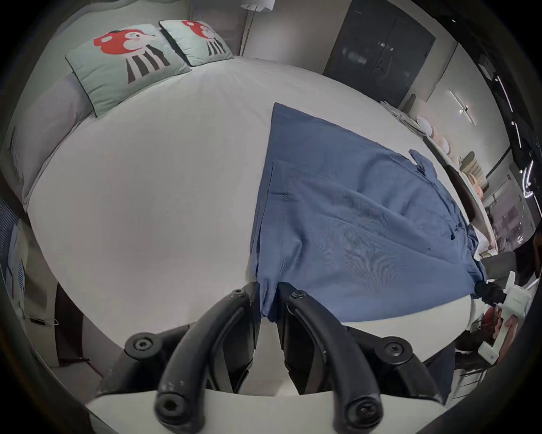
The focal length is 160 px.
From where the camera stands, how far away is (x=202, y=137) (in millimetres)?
196

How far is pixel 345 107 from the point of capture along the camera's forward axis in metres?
0.418

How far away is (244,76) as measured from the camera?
1.335 feet

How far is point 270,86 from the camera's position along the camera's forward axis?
0.367 metres

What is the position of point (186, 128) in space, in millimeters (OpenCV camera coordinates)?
(-131, -136, 202)

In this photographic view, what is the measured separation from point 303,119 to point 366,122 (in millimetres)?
289

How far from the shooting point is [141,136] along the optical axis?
18.2cm

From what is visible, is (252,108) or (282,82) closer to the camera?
(252,108)

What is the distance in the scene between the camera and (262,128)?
0.231 m

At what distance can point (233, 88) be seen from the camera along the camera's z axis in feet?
1.041

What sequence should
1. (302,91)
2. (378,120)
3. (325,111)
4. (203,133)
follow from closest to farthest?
(203,133)
(325,111)
(302,91)
(378,120)

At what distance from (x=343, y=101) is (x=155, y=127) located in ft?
2.003

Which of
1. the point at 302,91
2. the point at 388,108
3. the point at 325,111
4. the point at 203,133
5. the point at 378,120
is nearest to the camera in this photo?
the point at 203,133

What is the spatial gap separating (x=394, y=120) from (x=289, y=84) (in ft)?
2.327

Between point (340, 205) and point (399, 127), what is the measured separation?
86.9 centimetres

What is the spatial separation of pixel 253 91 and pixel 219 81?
0.136 m

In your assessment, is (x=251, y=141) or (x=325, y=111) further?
(x=325, y=111)

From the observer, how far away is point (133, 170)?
0.150 metres

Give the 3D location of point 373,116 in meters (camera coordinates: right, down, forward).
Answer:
(0.416, -0.408, 0.483)

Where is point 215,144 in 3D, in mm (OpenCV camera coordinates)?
(-75, -96, 193)

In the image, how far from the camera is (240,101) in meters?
0.277

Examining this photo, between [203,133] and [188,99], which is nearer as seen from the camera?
[203,133]

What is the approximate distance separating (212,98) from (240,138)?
0.177 metres
